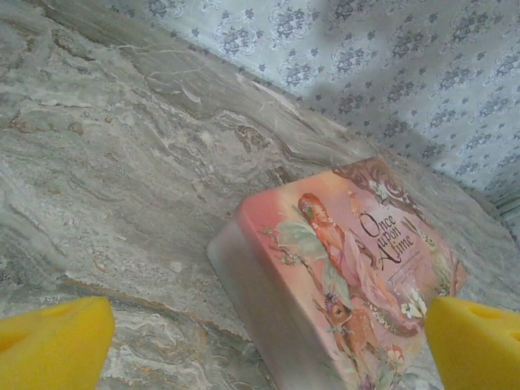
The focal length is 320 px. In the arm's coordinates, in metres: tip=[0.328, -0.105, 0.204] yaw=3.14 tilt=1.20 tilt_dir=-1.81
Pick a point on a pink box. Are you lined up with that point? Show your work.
Pink box: pixel (340, 268)
Going straight down, the gripper lands: below the picture
Offset right in the picture: about 0.130 m
Offset up in the picture: about 0.091 m
Picture right, in the arm's axes = (cos(yaw), sin(yaw)) = (cos(3.14), sin(3.14)) = (-1.000, 0.002)
Picture up, in the arm's axes = (-sin(yaw), cos(yaw)) = (-0.002, -1.000)
Move = offset right * picture right + offset up * picture up = 0.130 * (-1.000, 0.002) + 0.091 * (-0.002, -1.000) = (-0.130, -0.091) m
New position = tip + move = (0.328, -0.105) + (-0.130, -0.091) = (0.198, -0.196) m
Length of the move = sqrt((-0.130)^2 + (-0.091)^2) = 0.159 m
Lined up (within 0.02 m)? 0.159 >= 0.02, so no
